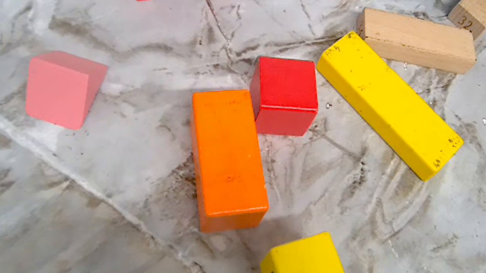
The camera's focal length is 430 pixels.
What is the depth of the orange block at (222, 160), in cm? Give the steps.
Actual size ≈ 2.9 cm
Edges: (195, 163), (260, 157)
Size in the image = sqrt((260 - 195)^2 + (163 - 157)^2) = 65 px
Depth = focal length * actual size / size in the image = 430 * 2.9 / 65 = 19.2 cm
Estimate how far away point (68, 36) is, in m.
0.232
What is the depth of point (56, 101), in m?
0.209
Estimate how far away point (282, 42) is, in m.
0.259
